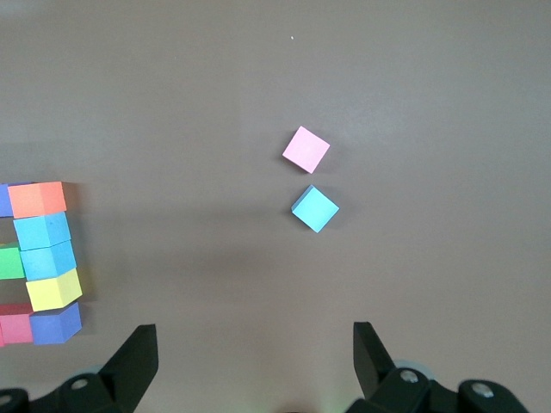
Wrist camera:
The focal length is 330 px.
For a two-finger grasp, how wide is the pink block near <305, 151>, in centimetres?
About 6.2 cm, judging by the image.
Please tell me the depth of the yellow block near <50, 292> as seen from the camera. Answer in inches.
The depth is 24.7 in.
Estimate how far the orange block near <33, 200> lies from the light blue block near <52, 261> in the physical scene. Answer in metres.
Just about 0.120 m.
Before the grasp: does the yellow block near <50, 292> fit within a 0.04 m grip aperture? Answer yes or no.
No.
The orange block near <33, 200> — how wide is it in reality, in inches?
roughly 2.3 in
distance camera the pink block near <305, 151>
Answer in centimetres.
58.3 cm.
